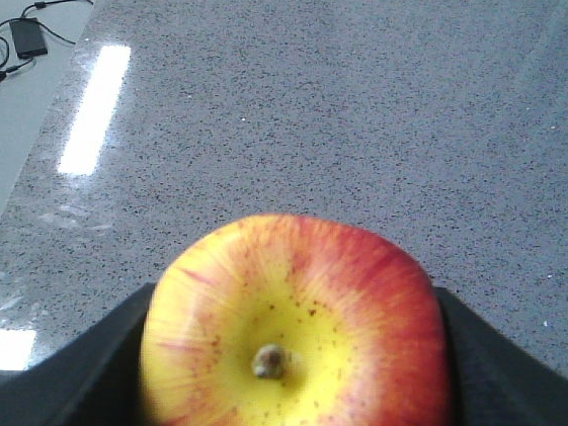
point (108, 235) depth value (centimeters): 40
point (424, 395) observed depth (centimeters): 9
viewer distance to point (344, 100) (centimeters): 51
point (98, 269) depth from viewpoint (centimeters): 38
